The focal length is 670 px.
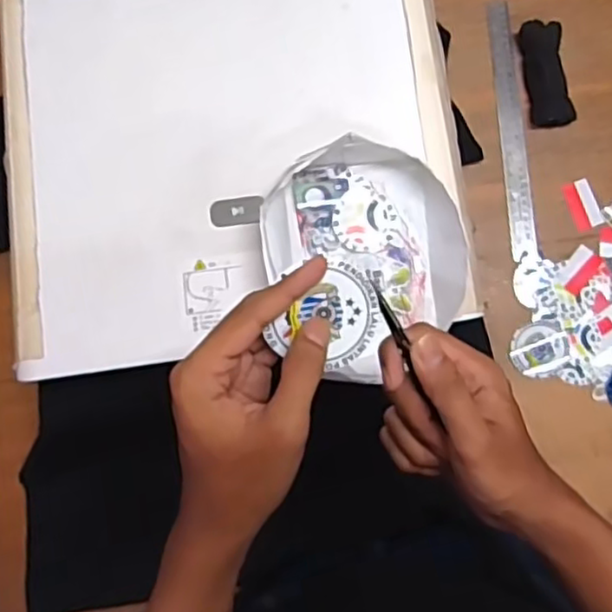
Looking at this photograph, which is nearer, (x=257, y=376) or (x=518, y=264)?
(x=257, y=376)

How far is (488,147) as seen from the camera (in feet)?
2.463

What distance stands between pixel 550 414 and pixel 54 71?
61.0 centimetres

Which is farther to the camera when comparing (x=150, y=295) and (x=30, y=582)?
(x=30, y=582)

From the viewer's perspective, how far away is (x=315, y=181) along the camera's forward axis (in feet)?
1.876

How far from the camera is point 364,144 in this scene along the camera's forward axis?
0.540m

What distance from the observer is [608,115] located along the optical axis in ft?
2.455

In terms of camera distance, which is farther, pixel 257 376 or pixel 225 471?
pixel 257 376

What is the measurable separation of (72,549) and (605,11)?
839mm

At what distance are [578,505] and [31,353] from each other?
1.447ft

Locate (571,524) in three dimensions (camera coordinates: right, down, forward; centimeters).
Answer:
(15.2, 12.3, 38.8)

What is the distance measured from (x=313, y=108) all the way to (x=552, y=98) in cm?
32.1

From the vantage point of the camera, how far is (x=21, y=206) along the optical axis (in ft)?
1.965

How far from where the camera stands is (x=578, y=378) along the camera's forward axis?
0.728 metres

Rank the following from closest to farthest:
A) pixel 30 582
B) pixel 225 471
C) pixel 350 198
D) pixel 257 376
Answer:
pixel 225 471 < pixel 257 376 < pixel 350 198 < pixel 30 582

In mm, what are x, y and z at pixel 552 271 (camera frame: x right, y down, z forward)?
(280, -40, 740)

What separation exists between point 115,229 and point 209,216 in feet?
0.270

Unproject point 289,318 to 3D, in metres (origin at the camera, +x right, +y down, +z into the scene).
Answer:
(-0.009, 0.006, 0.375)

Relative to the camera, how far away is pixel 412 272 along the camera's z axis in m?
0.575

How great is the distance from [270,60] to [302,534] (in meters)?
0.450

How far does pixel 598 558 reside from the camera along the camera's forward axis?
0.388 m

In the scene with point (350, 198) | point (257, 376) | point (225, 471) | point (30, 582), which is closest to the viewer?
point (225, 471)

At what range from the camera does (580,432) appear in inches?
28.66
